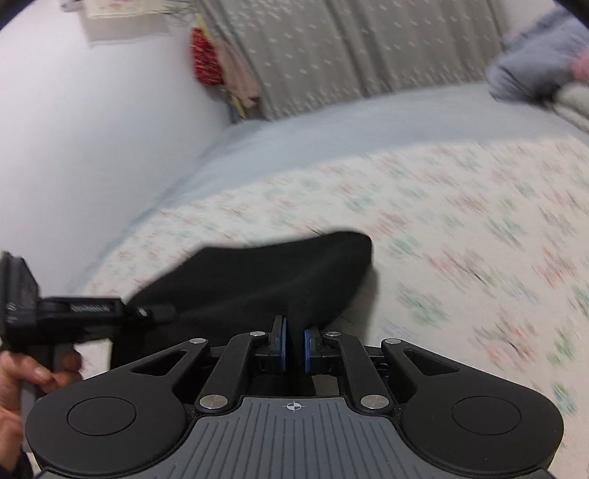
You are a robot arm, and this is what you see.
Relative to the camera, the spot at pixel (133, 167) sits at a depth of 1399 mm.
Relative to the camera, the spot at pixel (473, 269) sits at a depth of 207 mm.
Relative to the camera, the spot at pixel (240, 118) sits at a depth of 2076 mm.
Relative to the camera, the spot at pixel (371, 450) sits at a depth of 44 mm.
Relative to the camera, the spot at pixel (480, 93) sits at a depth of 640 mm.
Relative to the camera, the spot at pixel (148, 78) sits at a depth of 1431 mm.
